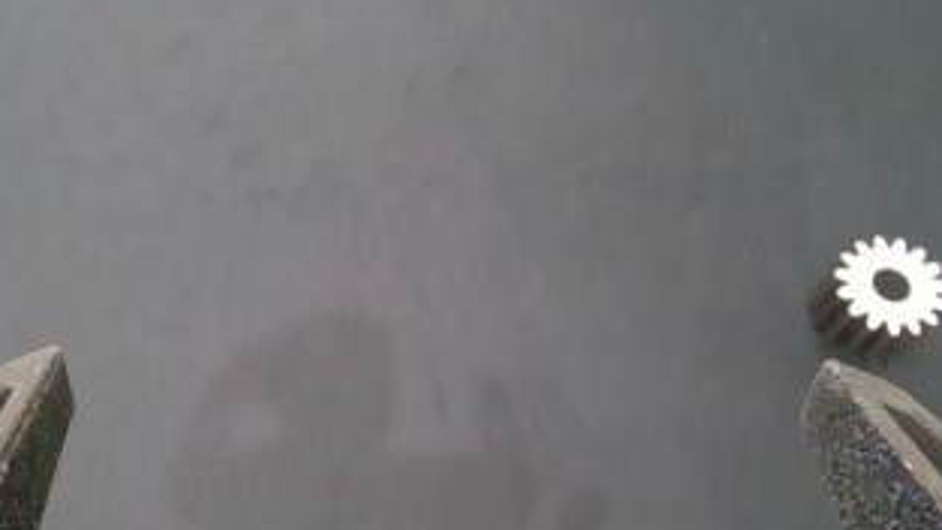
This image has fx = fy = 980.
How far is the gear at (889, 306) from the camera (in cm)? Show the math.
True size ~ 3.7 cm
Endpoints: (837, 268), (919, 329)
Size in pixels = sqrt((919 - 837)**2 + (329 - 268)**2) = 102 px
Distance = focal length * true size / size in pixels = 980 * 3.7 / 102 = 35.5 cm
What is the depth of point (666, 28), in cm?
45.0
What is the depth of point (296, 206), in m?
0.416
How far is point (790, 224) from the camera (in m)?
0.412
